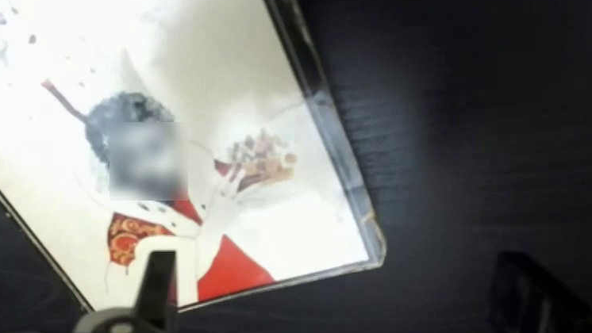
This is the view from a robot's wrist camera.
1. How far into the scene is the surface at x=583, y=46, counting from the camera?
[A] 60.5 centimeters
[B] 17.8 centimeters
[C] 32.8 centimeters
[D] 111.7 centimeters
B
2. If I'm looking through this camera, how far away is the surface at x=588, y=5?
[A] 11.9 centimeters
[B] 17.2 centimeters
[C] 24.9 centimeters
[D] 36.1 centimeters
B
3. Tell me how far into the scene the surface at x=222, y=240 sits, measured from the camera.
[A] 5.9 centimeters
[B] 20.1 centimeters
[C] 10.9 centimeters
B
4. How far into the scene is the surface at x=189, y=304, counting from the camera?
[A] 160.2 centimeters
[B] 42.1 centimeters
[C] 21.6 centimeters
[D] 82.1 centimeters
C
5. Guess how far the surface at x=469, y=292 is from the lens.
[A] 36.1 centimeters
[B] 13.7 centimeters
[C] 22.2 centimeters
C
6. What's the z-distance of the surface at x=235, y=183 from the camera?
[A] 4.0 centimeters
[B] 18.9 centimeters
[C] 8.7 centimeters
B
